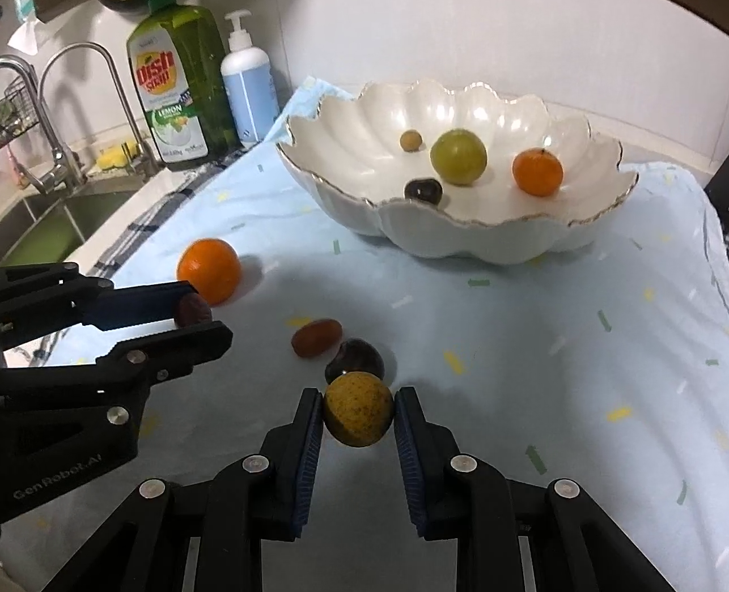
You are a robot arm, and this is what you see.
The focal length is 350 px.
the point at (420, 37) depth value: 31.6 cm.
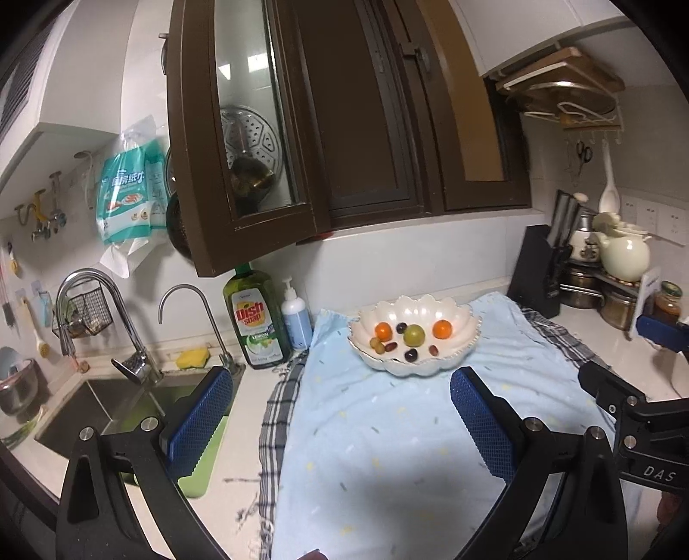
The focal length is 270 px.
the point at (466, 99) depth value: 58.1 cm.
